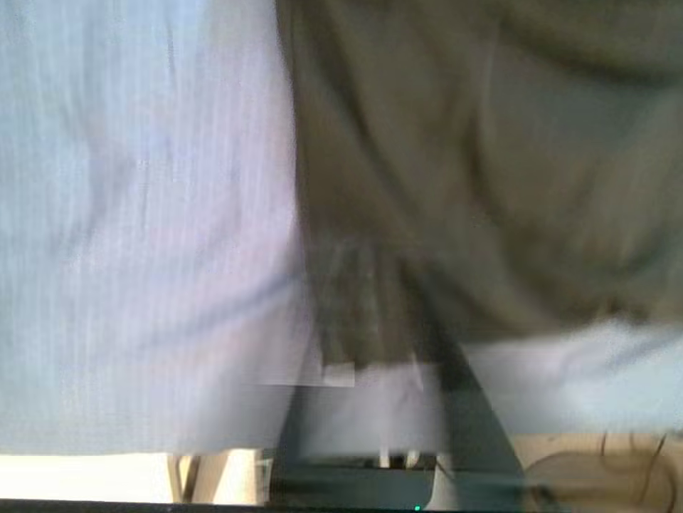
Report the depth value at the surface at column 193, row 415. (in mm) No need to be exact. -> 305
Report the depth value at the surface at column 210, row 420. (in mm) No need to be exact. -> 311
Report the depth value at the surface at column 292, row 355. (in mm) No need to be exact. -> 297
